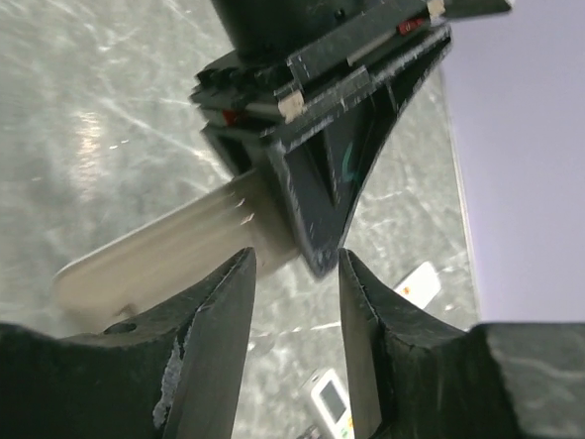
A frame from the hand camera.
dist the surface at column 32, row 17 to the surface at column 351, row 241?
Around 37.0 centimetres.

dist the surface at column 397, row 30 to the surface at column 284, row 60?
Around 5.7 centimetres.

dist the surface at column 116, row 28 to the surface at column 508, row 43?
Around 64.6 centimetres.

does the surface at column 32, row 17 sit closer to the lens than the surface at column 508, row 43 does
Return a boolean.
True

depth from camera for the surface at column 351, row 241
It's about 47.6 centimetres away.

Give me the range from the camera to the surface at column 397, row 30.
It's roughly 15.1 centimetres from the lens.

